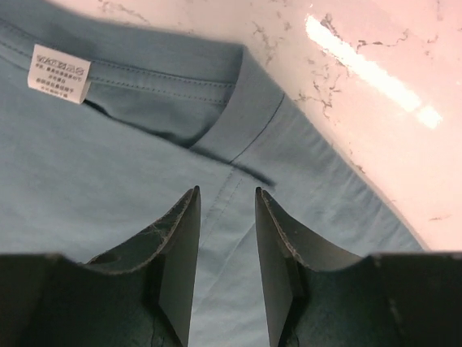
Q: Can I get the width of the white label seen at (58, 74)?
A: 2.9 cm
